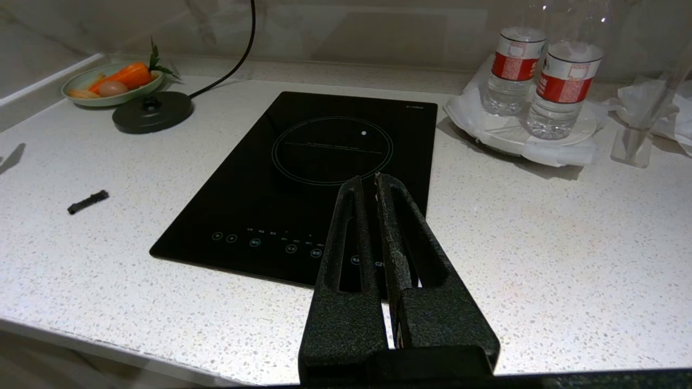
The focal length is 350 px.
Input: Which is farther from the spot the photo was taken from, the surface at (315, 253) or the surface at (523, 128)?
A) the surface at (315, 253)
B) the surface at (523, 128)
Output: B)
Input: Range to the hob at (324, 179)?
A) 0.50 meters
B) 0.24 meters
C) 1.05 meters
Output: A)
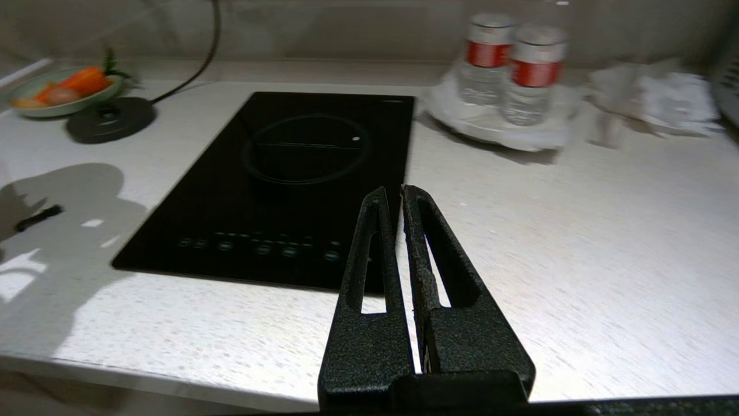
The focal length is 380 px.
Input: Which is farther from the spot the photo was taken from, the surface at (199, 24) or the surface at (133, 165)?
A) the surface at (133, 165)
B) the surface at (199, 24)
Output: B)
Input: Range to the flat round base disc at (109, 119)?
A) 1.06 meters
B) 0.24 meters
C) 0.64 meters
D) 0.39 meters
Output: C)
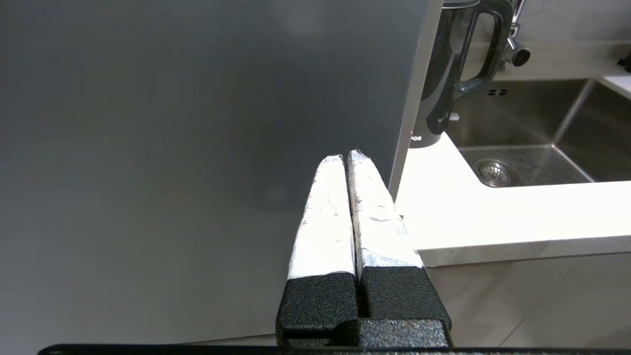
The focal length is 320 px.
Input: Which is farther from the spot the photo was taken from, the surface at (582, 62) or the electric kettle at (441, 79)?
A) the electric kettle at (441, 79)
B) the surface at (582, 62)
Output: B)
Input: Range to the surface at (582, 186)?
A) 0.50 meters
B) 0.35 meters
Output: A)
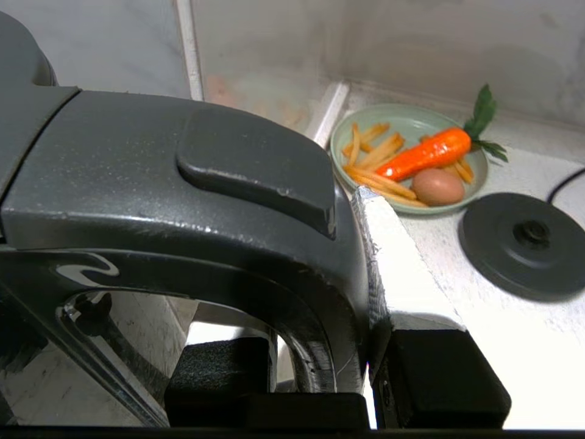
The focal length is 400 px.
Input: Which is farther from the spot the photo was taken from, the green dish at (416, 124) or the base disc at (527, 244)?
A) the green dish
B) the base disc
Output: A)
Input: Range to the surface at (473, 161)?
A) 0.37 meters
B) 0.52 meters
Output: B)
